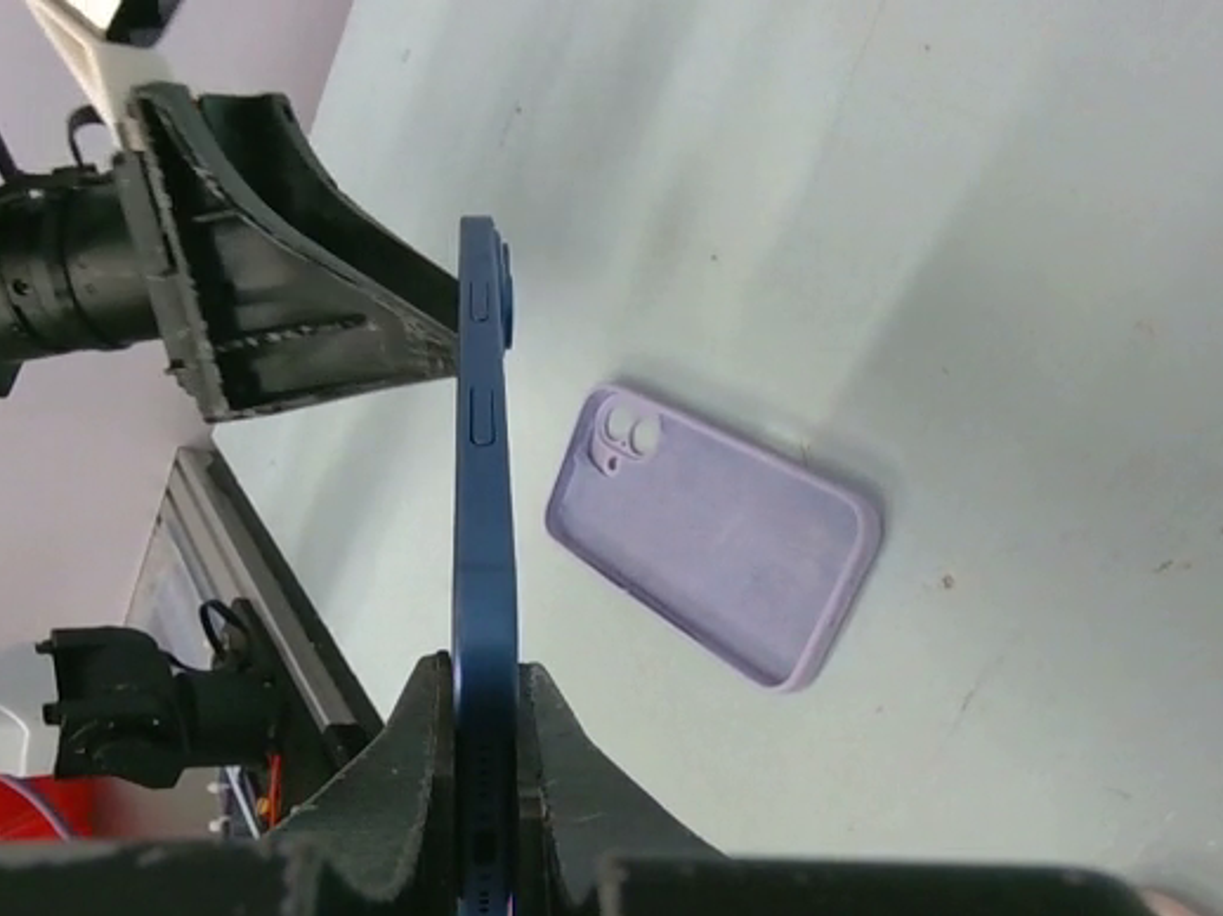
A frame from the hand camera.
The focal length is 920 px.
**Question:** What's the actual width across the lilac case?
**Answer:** 77 mm.

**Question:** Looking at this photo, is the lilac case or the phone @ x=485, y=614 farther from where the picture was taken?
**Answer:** The lilac case.

